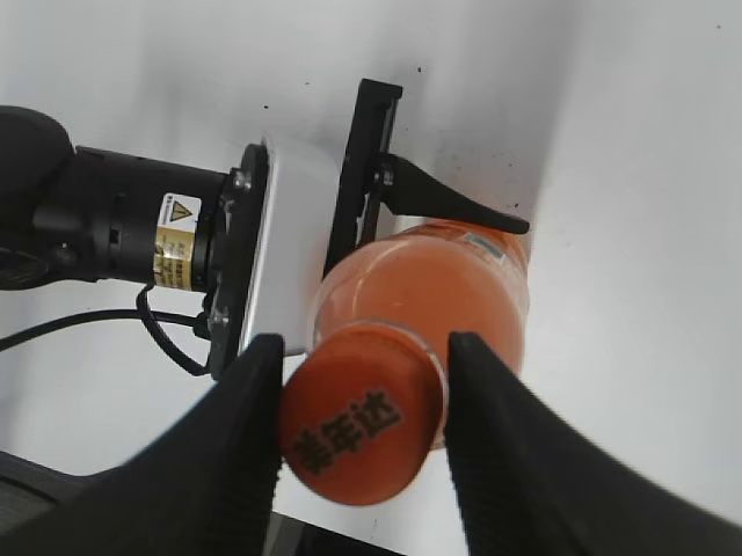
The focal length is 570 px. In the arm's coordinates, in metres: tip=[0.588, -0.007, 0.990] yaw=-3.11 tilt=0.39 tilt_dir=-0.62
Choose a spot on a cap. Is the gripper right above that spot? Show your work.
Cap: at (359, 429)
Going straight down, the gripper lands at: (368, 376)
Offset right in the image ≈ 0.004 m
Offset up in the image ≈ -0.001 m
Image right, in the arm's axes = (cos(yaw), sin(yaw)) = (cos(-3.11), sin(-3.11)) = (-1.000, -0.032)
Image up, in the arm's axes = (-sin(yaw), cos(yaw)) = (0.032, -1.000)
Move = offset right * image right + offset up * image up = 0.004 * (-1.000, -0.032) + (-0.001) * (0.032, -1.000) = (-0.004, 0.001) m
Target = tip + move = (0.588, -0.007) + (-0.004, 0.001) = (0.584, -0.006) m
Length of the move = sqrt((-0.004)^2 + 0.001^2) = 0.004 m
Lined up (within 0.02 m)? 0.004 < 0.02, so yes
